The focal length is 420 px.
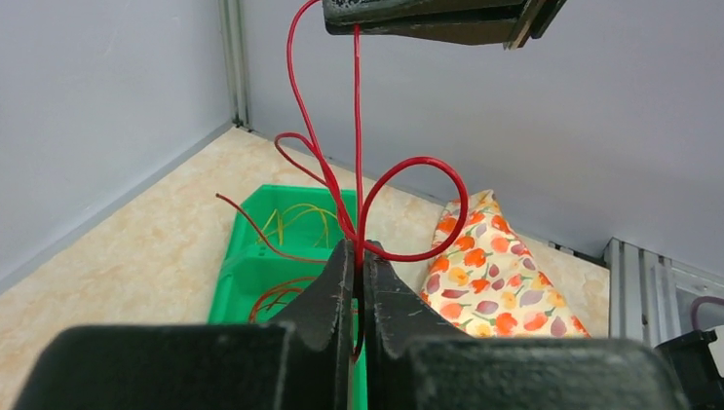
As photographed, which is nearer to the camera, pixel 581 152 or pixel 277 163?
pixel 581 152

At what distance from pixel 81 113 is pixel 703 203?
0.882 m

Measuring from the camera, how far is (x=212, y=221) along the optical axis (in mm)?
635

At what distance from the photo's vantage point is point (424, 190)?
759 mm

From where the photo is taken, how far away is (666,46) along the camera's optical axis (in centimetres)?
51.2

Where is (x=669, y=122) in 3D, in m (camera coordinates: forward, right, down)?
(0.559, 0.414, -0.111)

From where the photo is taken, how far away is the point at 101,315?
50.6 centimetres

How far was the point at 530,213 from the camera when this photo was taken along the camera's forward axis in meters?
0.729

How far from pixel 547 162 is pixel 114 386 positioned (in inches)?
27.95

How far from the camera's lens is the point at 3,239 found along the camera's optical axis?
0.527 meters

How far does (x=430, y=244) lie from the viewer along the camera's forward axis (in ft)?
2.127

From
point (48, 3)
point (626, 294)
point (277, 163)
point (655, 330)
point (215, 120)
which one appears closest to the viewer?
point (48, 3)

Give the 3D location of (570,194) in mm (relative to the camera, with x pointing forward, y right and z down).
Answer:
(679, 337, -17)

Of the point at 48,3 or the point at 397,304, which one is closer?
the point at 397,304

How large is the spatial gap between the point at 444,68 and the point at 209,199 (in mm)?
422

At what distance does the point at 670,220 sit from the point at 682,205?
0.099 feet

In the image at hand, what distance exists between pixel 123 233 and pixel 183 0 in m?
0.370

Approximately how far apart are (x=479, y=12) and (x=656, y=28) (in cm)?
47.6

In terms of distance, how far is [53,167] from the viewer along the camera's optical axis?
554mm

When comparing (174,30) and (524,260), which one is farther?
(174,30)

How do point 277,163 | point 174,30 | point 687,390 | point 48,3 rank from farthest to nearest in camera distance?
point 277,163, point 174,30, point 48,3, point 687,390

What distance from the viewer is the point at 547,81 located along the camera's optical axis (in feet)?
1.950

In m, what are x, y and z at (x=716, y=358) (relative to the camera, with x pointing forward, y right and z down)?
(0.363, 0.307, 0.133)
